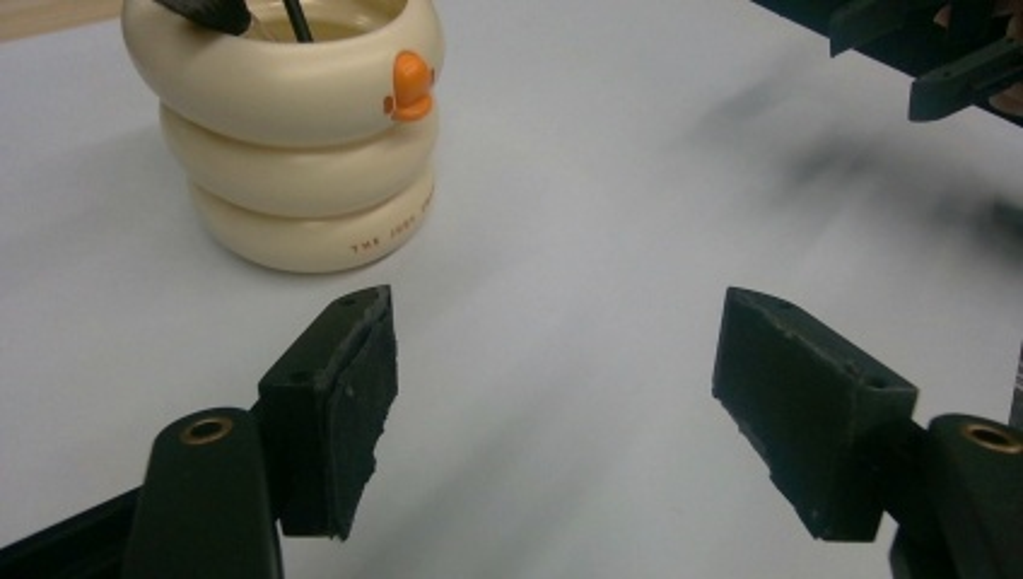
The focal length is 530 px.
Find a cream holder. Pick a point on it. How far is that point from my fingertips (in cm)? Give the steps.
Where the fingertips would meet: at (556, 324), depth ≈ 11.4 cm
Cream holder: at (300, 121), depth ≈ 15.8 cm
Ahead = object depth - fingertip depth = 15.8 - 11.4 = 4.4 cm
Right of the fingertips ≈ -7.4 cm
Down from the fingertips ≈ -5.8 cm
Total distance = √(ahead² + right² + down²) = √(4.4² + (-7.4)² + (-5.8)²) = 10.4 cm
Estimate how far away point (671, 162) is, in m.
0.320
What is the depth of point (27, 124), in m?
0.248
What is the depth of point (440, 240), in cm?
24.8
